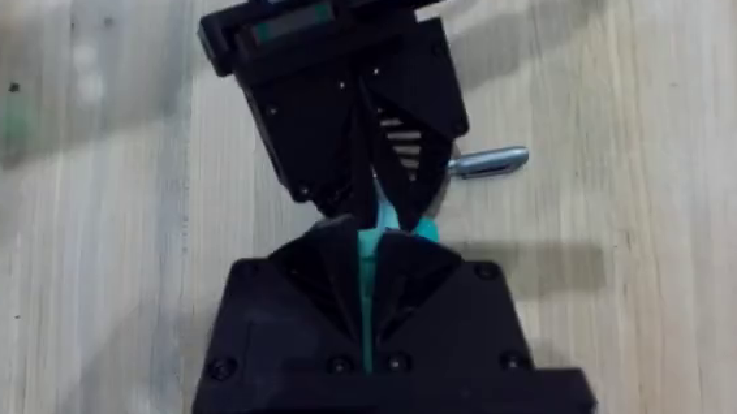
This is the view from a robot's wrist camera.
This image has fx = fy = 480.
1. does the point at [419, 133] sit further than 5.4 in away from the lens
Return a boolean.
True
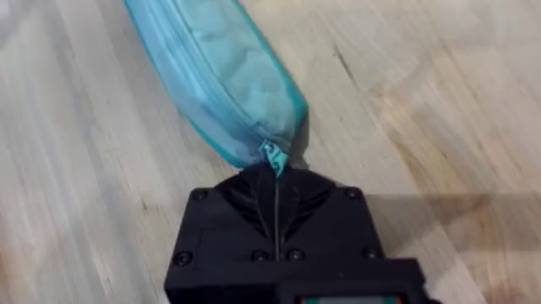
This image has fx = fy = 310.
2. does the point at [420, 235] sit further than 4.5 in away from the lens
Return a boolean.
True
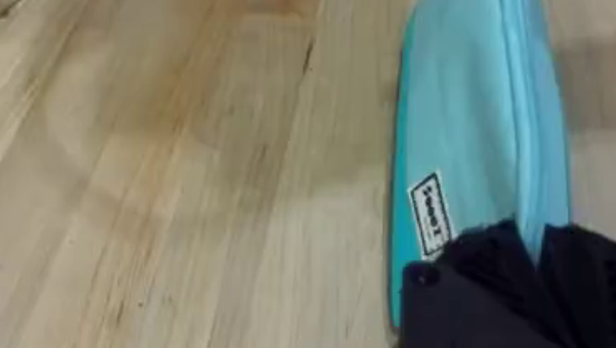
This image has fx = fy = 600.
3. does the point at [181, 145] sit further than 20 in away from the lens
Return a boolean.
False
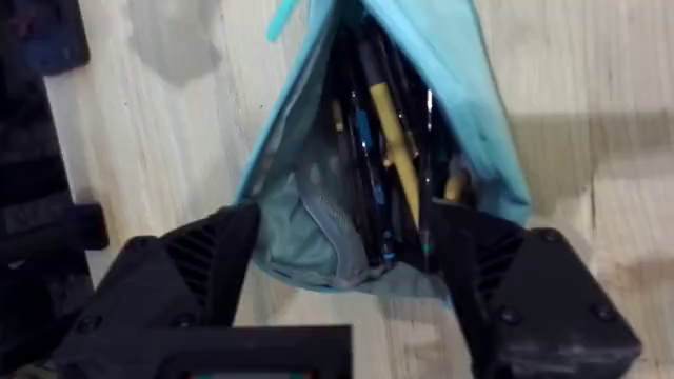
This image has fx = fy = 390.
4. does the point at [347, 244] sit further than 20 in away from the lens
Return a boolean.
False
